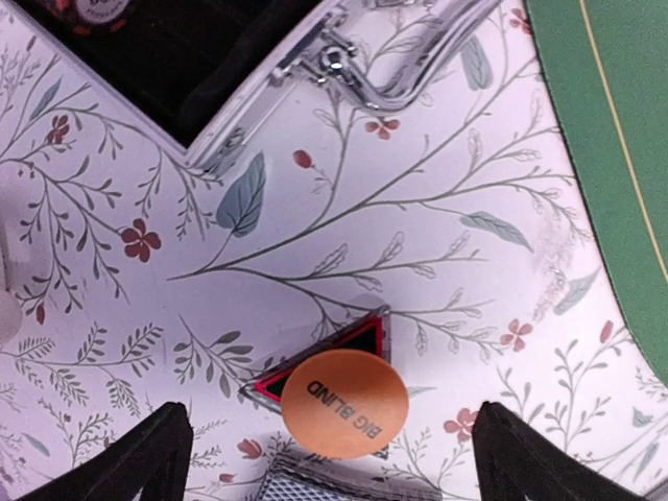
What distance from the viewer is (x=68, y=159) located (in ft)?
0.439

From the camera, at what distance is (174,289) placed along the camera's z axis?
0.137 m

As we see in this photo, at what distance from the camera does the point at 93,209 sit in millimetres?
135

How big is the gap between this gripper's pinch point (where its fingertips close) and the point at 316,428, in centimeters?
3.6

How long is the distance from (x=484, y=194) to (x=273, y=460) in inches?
5.57

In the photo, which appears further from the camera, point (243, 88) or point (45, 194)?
point (45, 194)

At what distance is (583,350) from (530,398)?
0.034m

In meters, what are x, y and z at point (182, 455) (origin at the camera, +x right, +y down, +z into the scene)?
(-0.043, 0.060, 0.084)

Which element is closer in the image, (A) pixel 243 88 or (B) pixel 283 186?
(A) pixel 243 88

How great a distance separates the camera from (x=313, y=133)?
130mm

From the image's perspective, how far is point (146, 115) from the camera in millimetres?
99

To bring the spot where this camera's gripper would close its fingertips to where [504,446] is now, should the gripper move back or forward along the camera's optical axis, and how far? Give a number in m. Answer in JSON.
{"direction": "back", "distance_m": 0.022}

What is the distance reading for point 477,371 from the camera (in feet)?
0.446

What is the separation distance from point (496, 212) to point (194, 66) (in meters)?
0.133

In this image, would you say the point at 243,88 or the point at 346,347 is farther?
the point at 346,347

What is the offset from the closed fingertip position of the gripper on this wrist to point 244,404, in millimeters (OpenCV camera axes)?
(-37, 16, 46)

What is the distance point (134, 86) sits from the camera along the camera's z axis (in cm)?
10.1

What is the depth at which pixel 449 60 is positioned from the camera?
12.6 centimetres

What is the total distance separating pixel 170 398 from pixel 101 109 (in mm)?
136

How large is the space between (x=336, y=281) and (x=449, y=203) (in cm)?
5.3

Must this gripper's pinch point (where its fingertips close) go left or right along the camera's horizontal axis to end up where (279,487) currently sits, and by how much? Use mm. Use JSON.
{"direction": "left", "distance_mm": 22}

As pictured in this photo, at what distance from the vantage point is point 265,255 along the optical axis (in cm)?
13.5

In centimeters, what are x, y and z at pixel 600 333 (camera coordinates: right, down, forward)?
(12.9, 4.2, 13.3)

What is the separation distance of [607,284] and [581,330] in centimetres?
2.5

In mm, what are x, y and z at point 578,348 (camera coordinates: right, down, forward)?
(115, 48, 134)
